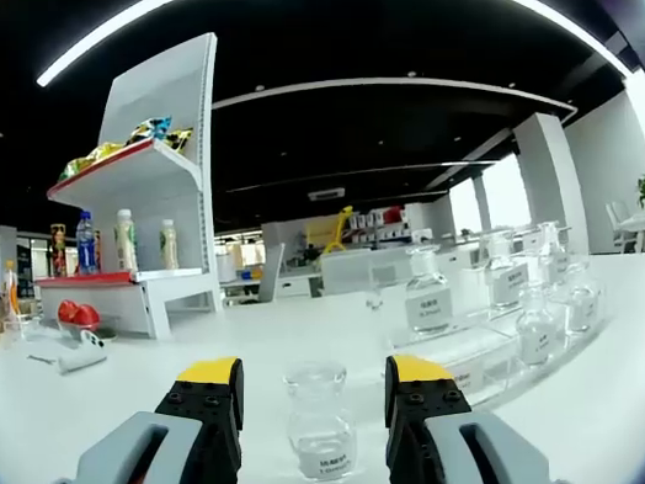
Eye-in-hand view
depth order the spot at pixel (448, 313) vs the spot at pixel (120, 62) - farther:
spot at pixel (120, 62)
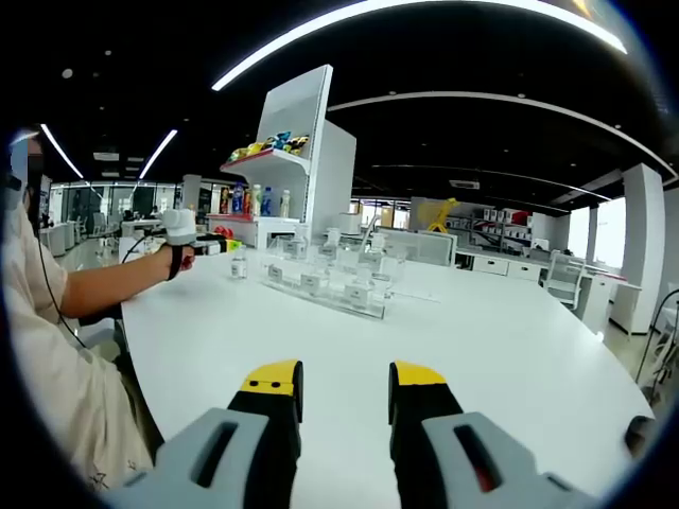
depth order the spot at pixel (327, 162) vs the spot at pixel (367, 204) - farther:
spot at pixel (367, 204)
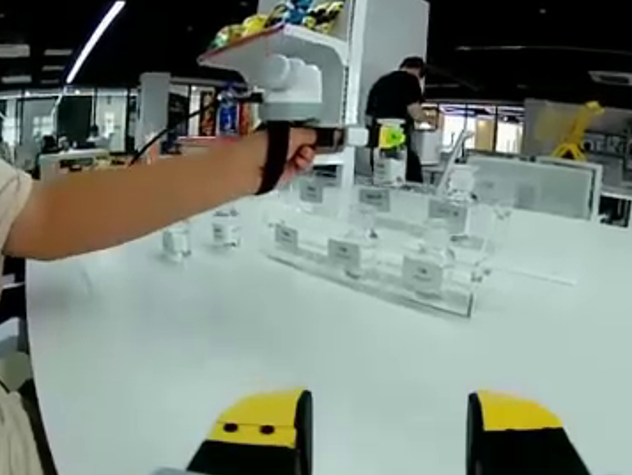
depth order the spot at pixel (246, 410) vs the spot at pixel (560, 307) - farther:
spot at pixel (560, 307)
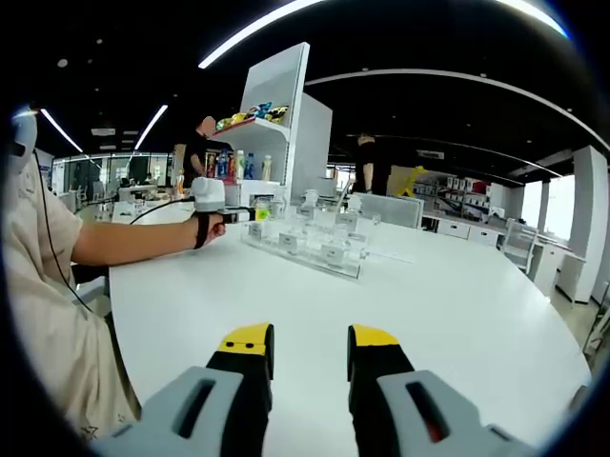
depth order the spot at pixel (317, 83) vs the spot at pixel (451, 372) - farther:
spot at pixel (317, 83)
